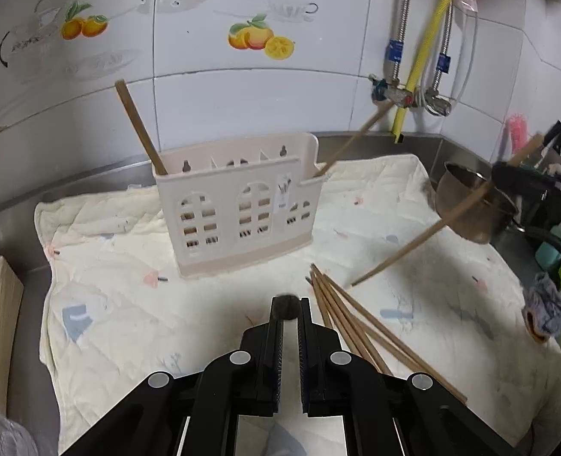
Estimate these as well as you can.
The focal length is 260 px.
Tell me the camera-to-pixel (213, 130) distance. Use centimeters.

35.7 cm

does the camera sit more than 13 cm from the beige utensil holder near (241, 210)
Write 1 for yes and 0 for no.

1

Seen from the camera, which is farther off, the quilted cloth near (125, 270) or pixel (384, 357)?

the quilted cloth near (125, 270)

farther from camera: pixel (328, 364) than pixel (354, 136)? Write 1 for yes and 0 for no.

0

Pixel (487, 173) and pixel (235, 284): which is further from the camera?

pixel (487, 173)

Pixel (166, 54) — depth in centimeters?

26.0 cm

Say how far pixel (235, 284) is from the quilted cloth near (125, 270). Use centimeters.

14.9 cm

